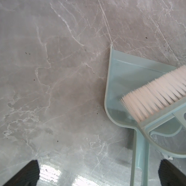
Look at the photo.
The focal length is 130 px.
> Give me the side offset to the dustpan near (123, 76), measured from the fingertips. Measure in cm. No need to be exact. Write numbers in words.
Four centimetres right.
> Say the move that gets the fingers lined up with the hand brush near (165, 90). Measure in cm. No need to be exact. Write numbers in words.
Nine centimetres right and two centimetres up.
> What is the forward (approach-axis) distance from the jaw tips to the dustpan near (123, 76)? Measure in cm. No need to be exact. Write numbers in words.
Thirteen centimetres.
